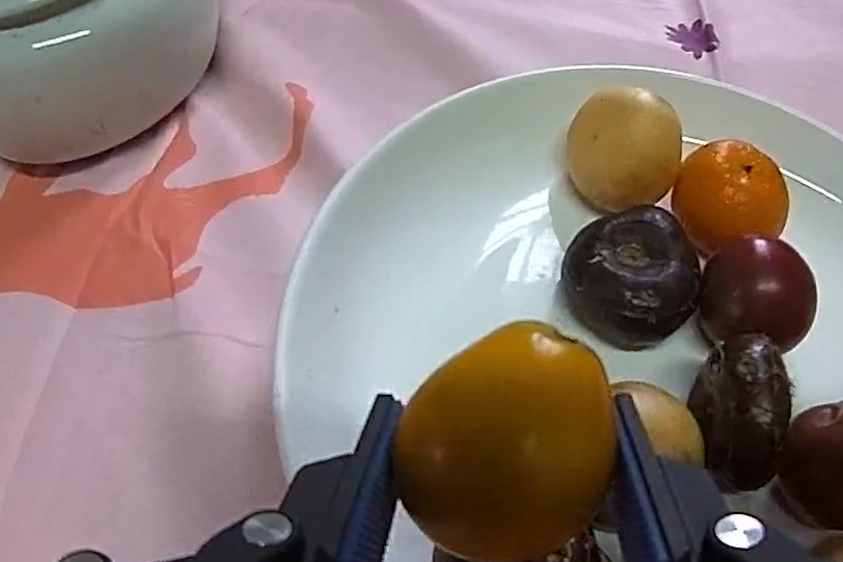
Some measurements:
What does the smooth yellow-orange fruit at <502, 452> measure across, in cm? 3.9 centimetres
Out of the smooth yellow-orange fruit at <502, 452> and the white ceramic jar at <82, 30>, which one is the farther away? the white ceramic jar
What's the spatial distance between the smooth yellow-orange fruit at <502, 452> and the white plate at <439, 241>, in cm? 12.7 centimetres
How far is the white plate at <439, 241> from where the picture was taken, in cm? 21.3 centimetres
